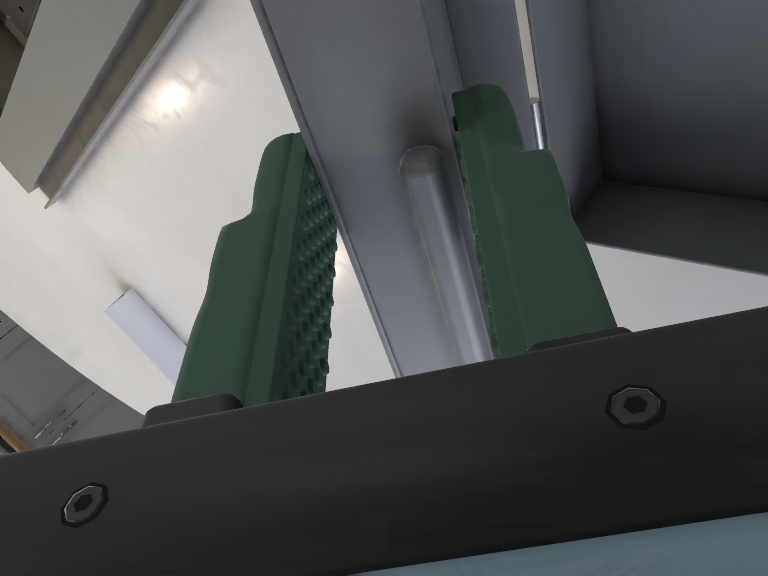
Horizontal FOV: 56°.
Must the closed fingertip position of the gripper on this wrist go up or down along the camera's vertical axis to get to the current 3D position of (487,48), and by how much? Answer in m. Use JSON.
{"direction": "up", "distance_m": 0.067}

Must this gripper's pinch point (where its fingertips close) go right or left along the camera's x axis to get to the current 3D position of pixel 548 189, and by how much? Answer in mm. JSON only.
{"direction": "right", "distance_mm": 23}

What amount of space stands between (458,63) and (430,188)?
18.4 centimetres

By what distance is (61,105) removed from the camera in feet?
2.10

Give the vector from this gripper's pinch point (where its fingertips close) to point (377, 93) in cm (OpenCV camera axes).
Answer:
(-0.3, -0.6, -2.5)

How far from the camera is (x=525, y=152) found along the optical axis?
0.12m

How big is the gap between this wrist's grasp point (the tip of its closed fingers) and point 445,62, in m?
0.13

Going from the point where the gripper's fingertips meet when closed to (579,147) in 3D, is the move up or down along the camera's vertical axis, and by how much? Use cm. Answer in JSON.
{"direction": "up", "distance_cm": 3.9}

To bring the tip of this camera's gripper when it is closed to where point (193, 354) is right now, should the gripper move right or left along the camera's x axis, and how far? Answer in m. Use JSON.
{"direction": "left", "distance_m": 0.028}

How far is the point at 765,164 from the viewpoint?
31.8cm

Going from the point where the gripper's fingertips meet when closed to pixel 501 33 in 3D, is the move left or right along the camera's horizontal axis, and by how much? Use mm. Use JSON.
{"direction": "right", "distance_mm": 45}

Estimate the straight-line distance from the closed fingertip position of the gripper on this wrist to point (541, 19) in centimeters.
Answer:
17.0

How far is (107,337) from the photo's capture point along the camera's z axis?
3.730ft

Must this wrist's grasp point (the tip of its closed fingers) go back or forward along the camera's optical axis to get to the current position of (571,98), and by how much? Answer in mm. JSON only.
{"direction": "forward", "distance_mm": 174}

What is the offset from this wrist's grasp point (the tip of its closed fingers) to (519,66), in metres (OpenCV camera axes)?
(0.053, -0.061, 0.140)

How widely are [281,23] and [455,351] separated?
0.247 ft

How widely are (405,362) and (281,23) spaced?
0.08 metres

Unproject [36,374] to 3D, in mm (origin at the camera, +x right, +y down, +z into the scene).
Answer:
(-1564, 389, 3235)

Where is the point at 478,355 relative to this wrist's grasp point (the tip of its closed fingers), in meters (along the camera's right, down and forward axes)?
(0.019, 0.043, 0.004)

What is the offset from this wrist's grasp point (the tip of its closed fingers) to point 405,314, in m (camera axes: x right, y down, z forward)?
(0.003, 0.034, 0.011)
